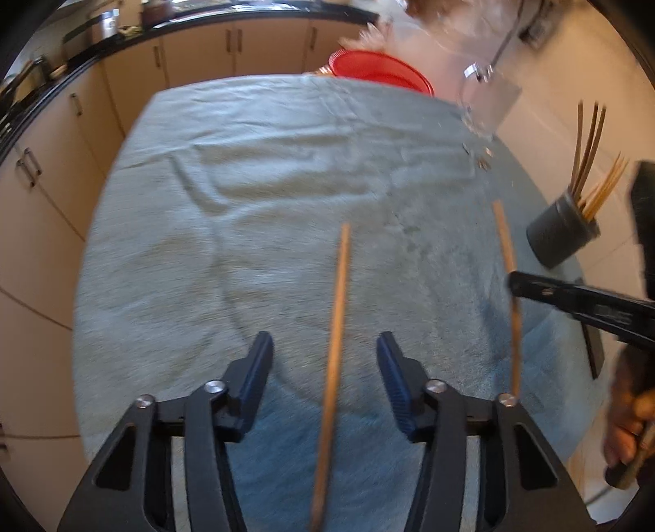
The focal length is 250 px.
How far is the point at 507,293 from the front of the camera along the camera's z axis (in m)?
0.217

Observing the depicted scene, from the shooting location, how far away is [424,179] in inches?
10.46

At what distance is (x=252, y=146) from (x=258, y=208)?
0.300 feet

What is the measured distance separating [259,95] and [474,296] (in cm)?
38.6

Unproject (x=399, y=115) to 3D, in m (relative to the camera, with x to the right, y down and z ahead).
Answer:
(0.119, -0.252, 0.333)

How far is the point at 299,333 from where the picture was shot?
165 mm

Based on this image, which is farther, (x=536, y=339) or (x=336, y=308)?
(x=536, y=339)

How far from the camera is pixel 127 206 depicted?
18.2 cm

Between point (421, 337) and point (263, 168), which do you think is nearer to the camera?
point (421, 337)

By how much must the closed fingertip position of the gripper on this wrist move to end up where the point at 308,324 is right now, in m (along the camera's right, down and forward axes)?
(-0.011, 0.000, 0.039)

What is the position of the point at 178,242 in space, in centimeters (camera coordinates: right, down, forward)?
(-11.8, -2.5, 17.7)

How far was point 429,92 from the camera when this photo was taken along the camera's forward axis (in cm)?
59.5

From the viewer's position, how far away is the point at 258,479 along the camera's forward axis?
0.115 meters

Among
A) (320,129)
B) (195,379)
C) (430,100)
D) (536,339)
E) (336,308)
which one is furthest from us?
(430,100)

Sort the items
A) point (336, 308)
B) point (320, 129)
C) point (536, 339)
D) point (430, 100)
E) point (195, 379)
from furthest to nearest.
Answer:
1. point (430, 100)
2. point (320, 129)
3. point (536, 339)
4. point (336, 308)
5. point (195, 379)

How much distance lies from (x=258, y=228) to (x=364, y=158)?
0.150 meters

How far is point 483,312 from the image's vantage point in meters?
0.200

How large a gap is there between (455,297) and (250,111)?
327mm

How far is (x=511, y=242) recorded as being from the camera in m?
0.255

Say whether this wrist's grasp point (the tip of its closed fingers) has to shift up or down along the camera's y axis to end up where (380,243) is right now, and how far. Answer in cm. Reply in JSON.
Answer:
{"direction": "up", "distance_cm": 6.0}

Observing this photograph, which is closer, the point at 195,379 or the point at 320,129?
the point at 195,379

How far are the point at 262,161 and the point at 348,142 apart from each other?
0.357 ft

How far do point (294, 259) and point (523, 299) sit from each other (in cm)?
25.3

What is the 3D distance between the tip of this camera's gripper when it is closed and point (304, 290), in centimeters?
5.6

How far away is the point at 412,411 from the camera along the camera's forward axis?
0.065m

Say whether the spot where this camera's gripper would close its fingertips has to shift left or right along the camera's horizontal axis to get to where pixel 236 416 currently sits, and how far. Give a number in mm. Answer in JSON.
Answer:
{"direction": "left", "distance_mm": 28}

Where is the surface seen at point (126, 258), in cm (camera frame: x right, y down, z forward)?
(-16.6, -1.2, 16.1)
